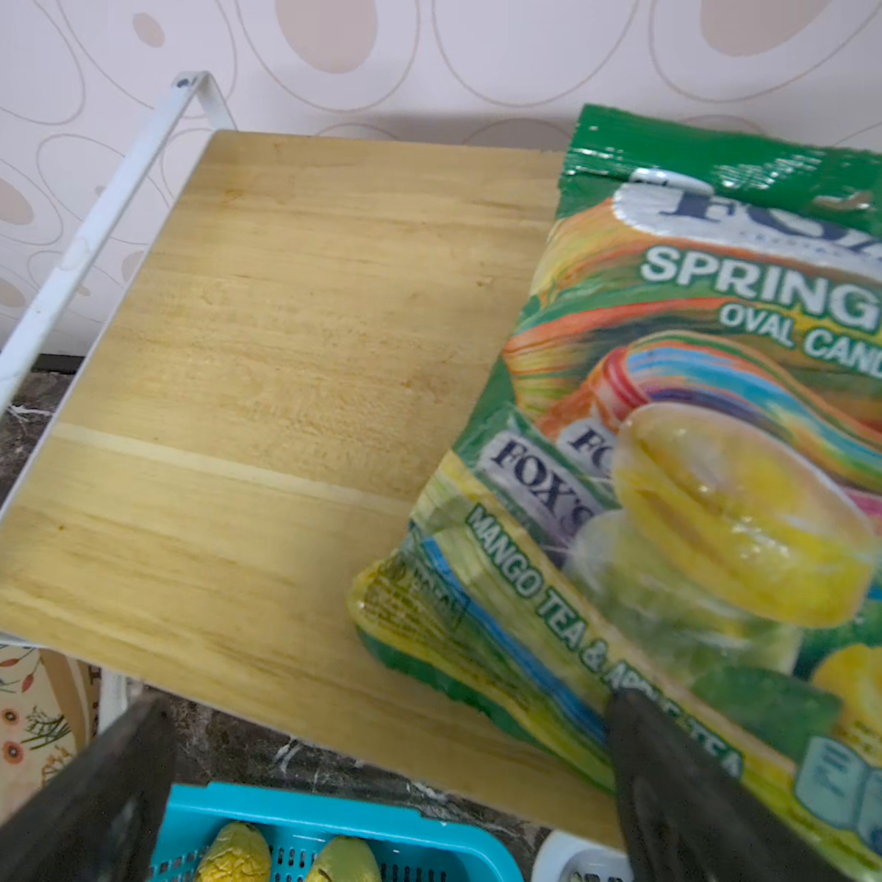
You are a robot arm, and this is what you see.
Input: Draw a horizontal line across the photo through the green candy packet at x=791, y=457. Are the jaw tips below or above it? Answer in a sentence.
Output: The jaw tips appear below the green candy packet at x=791, y=457 in the photo.
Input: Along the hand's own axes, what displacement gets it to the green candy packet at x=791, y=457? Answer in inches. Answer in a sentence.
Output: The fingertips need to go 3.0 inches to the right, 1.7 inches up and 0.7 inches forward.
